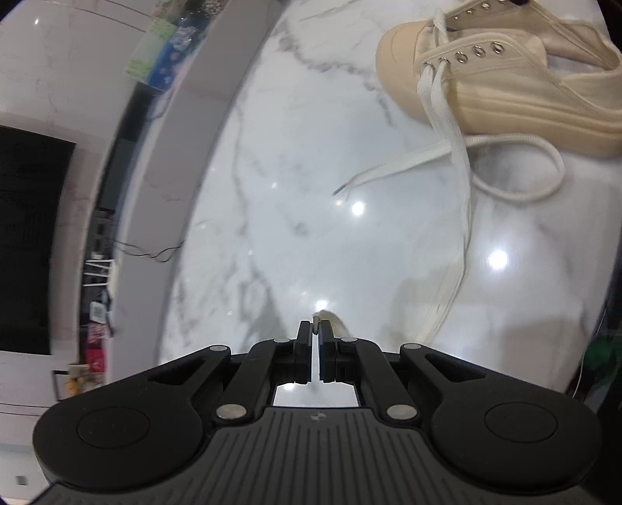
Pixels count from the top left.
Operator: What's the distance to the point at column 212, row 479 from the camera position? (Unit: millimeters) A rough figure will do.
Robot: Approximately 35 mm.
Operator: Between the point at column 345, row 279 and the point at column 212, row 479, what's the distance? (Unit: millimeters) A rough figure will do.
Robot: approx 240 mm
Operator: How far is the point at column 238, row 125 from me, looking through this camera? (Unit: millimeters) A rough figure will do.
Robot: Roughly 438 mm.
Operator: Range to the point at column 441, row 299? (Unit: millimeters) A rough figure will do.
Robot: Close to 210 mm.
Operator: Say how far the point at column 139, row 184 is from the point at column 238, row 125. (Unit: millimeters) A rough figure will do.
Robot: ~980 mm
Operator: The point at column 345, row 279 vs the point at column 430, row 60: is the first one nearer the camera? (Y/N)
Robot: N
